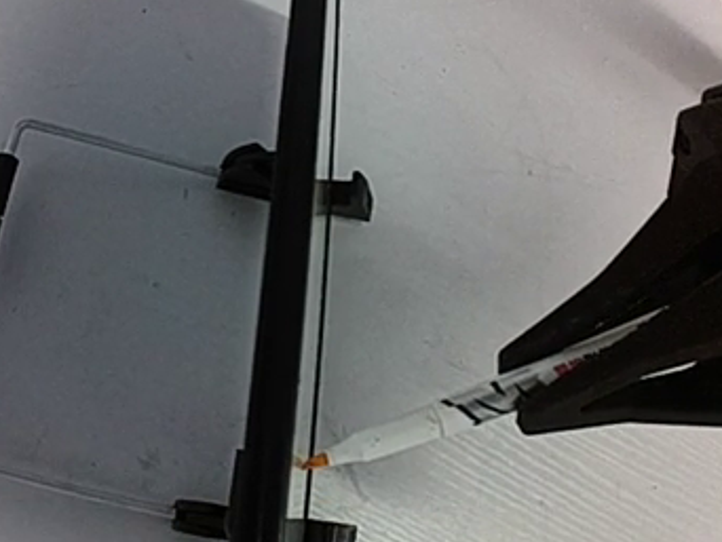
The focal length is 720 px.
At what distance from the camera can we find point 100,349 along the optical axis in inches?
11.32

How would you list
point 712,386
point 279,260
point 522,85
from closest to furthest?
point 279,260 < point 712,386 < point 522,85

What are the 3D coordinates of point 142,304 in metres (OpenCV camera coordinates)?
(-0.094, 0.015, 0.301)

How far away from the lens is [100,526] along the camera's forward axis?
0.857 ft

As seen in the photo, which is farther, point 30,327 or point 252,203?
point 252,203

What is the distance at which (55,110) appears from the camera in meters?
0.320

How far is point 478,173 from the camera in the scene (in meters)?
0.392

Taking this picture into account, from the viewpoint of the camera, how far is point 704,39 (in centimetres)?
53.8

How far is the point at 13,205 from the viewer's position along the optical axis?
0.296 m

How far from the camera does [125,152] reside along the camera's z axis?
324 millimetres

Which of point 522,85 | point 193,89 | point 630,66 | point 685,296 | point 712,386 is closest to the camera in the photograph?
point 685,296

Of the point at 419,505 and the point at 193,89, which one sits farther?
the point at 193,89

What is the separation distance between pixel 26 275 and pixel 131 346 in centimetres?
5.7

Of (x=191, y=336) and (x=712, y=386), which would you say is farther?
(x=191, y=336)

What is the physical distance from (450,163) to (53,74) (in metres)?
0.214

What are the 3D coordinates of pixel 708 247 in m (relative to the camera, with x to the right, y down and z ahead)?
(0.092, -0.006, 0.176)

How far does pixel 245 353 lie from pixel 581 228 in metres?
0.210

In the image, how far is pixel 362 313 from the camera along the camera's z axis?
0.337 meters

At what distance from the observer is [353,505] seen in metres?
0.301

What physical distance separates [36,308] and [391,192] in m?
0.183

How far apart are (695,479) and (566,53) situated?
11.09 inches

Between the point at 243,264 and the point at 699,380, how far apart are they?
0.206 m

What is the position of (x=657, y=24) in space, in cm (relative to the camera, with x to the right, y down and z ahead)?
(24.0, -19.1, 51.8)
